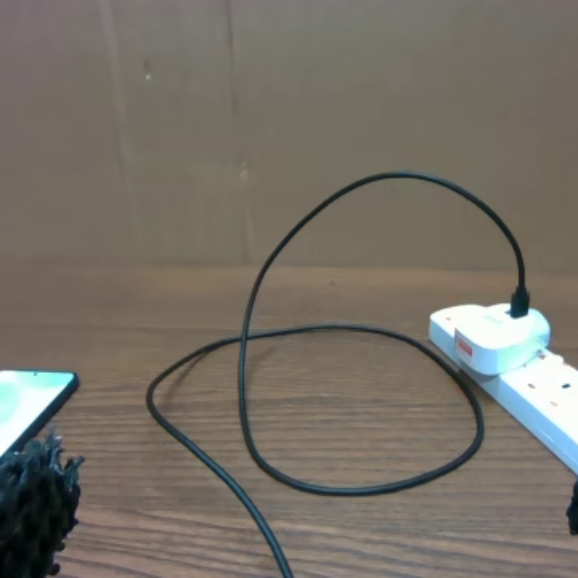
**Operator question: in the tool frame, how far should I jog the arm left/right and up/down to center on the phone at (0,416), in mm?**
249 millimetres left and 173 millimetres down.

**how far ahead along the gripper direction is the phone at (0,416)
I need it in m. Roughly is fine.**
0.23 metres.

